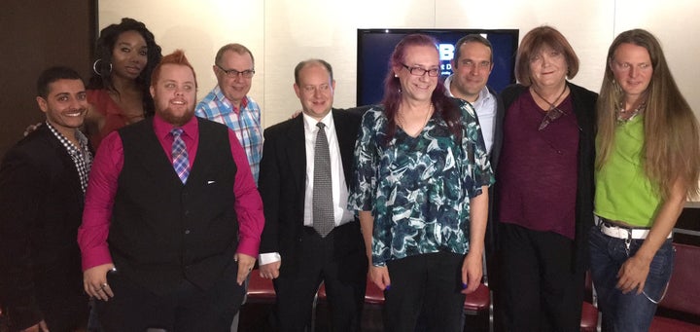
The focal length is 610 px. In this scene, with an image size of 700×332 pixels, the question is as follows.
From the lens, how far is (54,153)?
2.46 meters

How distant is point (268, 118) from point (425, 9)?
1646mm

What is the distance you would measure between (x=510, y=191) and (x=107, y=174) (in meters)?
1.64

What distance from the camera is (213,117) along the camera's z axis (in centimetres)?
318

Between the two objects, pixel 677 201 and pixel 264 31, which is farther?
pixel 264 31

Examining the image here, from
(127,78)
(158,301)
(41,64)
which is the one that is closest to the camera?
(158,301)

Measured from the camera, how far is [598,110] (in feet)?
8.32

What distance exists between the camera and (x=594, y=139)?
2.54 m

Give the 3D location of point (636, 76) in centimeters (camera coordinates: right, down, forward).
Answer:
(111, -35, 237)

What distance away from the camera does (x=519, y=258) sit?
2.63 m

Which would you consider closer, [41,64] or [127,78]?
[127,78]

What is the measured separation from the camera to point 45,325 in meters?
2.43

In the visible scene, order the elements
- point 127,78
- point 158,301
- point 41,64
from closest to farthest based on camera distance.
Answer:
point 158,301, point 127,78, point 41,64

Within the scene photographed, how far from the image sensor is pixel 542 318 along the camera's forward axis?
2729 millimetres

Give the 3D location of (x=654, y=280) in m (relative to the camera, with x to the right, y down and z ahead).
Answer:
(1.19, 0.45, 2.38)

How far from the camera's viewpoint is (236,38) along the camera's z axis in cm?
534

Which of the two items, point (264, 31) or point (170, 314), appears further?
point (264, 31)

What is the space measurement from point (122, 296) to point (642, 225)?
79.1 inches

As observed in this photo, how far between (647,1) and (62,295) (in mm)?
4756

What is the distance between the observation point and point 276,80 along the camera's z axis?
5.37 metres

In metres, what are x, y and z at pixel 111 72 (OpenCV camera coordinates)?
(-1.26, -0.49, 3.22)

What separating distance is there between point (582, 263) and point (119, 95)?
2398mm

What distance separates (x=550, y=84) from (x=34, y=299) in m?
2.25
